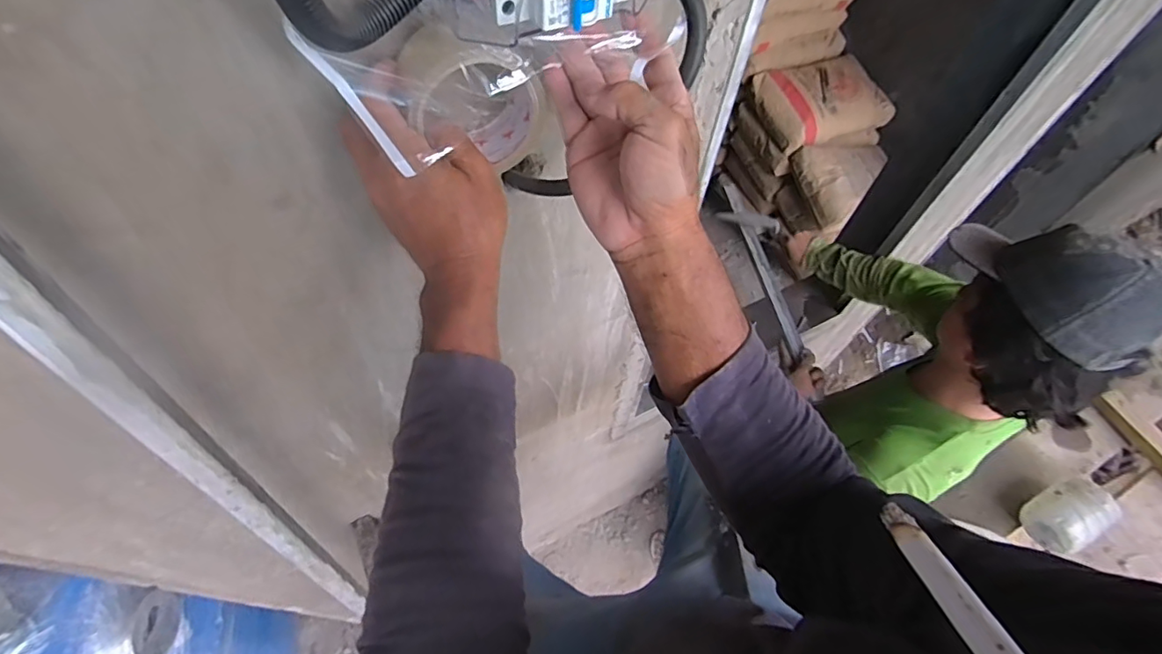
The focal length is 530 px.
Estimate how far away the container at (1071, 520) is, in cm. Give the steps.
Edge pixels: (1034, 541), (1103, 489)
Physical size ≈ 14.1 cm
Apparent size = √((1103 − 1034)² + (541 − 489)²) = 86 px
Depth = focal length × physical size ÷ apparent size = 530 × 14.1 ÷ 86 = 86.9 cm
